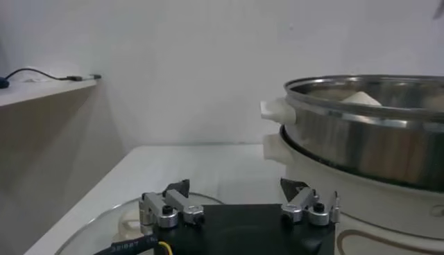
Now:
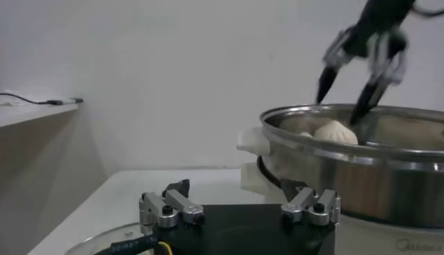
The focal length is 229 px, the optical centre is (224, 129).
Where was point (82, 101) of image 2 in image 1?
[100, 77]
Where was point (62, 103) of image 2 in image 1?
[81, 79]
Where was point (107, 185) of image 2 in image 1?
[127, 159]
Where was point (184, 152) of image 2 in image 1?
[201, 127]
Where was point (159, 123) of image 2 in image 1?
[176, 99]
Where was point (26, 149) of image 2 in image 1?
[50, 125]
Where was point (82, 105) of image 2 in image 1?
[101, 81]
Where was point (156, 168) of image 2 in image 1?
[173, 143]
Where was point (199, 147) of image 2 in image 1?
[216, 122]
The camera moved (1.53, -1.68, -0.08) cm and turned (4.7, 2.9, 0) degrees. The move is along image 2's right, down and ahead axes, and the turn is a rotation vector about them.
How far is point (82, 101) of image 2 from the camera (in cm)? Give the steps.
Same point in image 1: (100, 77)
Lens distortion: small
Corrected for the turn = (100, 77) rotated by (-4.7, -2.9, 0) degrees = (87, 95)
Disparity in y = 95 - 101 = -6 px, too small to triangulate
Estimated depth ~ 65.8 cm
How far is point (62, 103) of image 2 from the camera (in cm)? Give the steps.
Same point in image 1: (81, 79)
Lens distortion: small
Corrected for the turn = (81, 79) rotated by (-4.7, -2.9, 0) degrees = (67, 97)
Disparity in y = 97 - 103 = -6 px, too small to triangulate
Estimated depth ~ 60.2 cm
